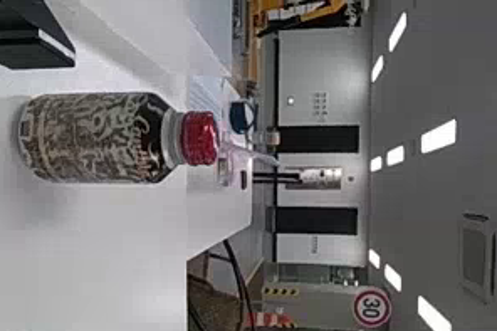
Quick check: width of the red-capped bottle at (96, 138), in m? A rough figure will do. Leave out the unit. 0.06
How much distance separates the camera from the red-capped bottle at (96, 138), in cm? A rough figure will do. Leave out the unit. 24
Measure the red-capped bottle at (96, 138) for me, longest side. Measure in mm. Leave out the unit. 133
